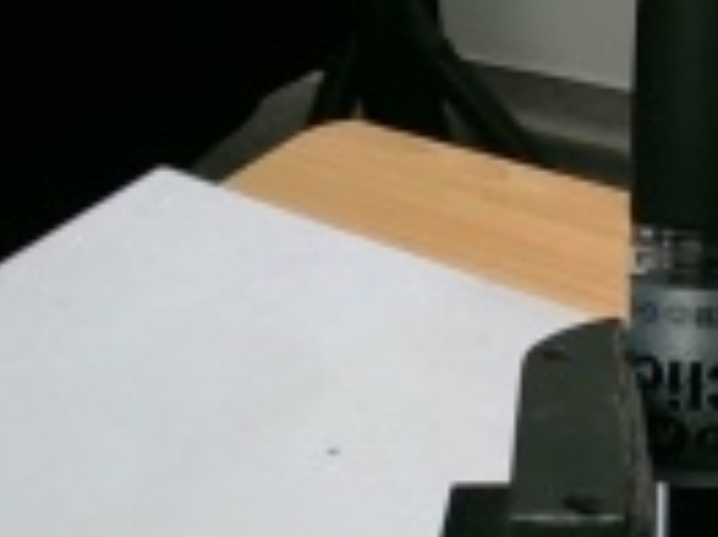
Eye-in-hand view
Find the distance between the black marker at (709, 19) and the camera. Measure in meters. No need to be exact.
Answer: Looks like 0.09m.
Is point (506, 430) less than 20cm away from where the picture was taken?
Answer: no
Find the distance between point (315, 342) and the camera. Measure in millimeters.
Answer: About 429mm from the camera.
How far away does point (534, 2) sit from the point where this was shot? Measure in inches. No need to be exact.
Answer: It's roughly 69in from the lens.
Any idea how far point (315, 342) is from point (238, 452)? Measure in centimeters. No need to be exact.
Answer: About 6cm.
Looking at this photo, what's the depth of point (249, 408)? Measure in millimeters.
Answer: Roughly 408mm.
